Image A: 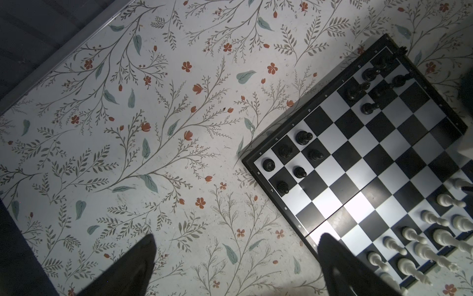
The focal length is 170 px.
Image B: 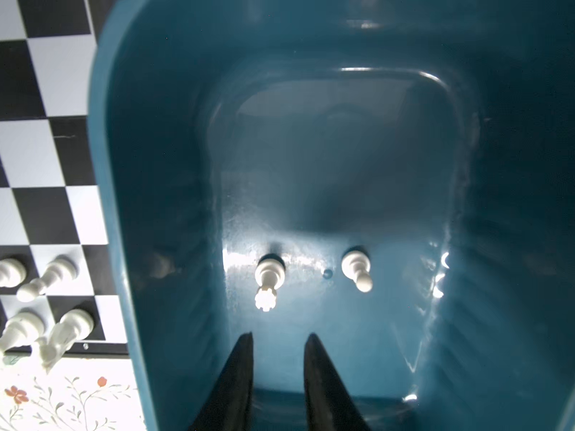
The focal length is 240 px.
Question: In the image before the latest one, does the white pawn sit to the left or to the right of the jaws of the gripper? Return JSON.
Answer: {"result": "right"}

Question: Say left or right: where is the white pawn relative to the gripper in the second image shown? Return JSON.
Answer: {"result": "left"}

